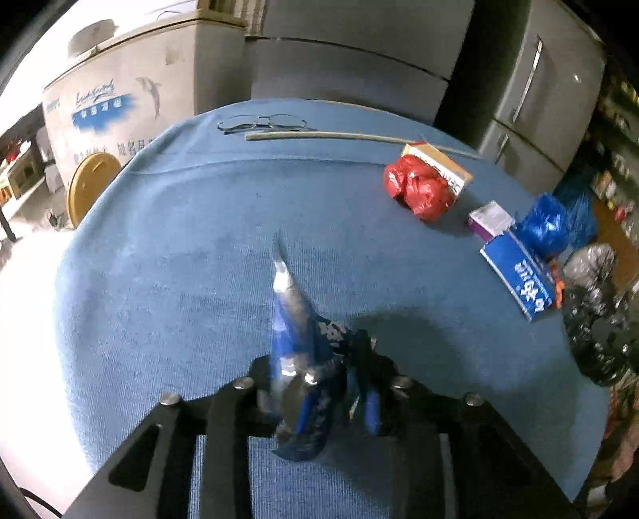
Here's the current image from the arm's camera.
**Question:** What depth would a depth sensor at the camera report for the crushed carton near column 303, row 339?
**Answer:** 3 inches

**Question:** Is point column 203, row 428 more in the foreground than point column 368, row 457?
**Answer:** Yes

**Question:** Estimate the distance that separates point column 509, row 169 and the crushed carton near column 303, row 339.
**Answer:** 41 inches

**Question:** distance camera point column 133, row 385
**Answer:** 4 inches

**Question:** From the camera, how far is point column 356, row 64?
**Answer:** 19 inches

